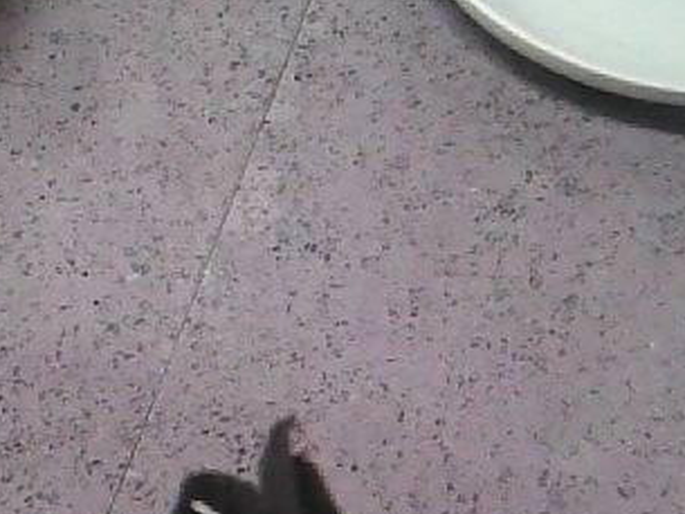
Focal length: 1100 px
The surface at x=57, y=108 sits 362mm from the camera.
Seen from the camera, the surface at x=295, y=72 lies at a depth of 377mm.
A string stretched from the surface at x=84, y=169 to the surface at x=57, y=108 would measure 26mm.
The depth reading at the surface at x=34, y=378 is 316mm.
